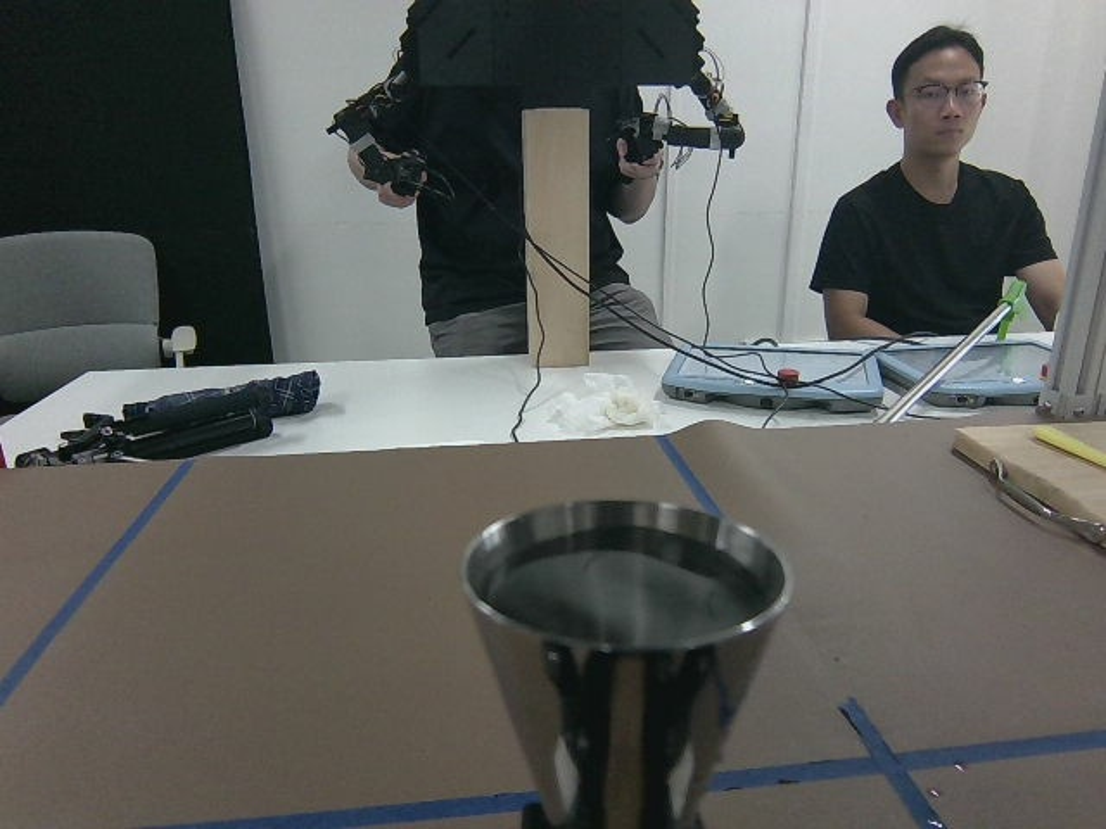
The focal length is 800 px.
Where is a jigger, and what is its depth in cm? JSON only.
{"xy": [647, 596], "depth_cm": 18.6}
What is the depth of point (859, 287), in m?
1.815
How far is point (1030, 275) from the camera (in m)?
1.757
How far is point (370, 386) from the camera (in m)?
1.221
